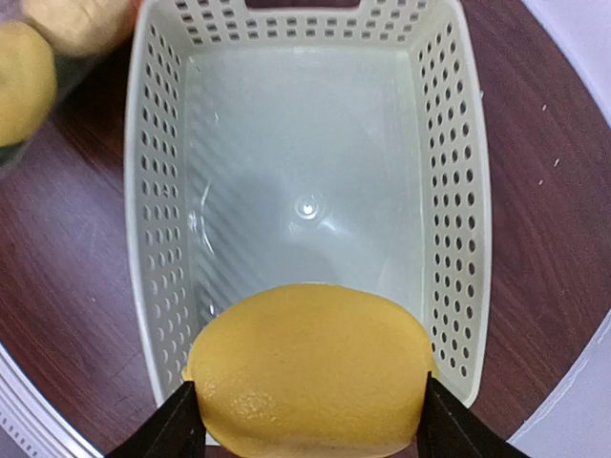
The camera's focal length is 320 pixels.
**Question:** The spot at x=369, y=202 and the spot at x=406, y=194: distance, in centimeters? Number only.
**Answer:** 3.1

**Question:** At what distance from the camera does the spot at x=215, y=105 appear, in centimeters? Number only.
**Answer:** 23.6

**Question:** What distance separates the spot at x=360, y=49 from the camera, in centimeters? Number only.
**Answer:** 24.2

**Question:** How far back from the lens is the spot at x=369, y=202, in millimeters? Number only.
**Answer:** 249

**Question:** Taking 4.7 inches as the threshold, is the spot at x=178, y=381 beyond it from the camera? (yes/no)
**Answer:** yes

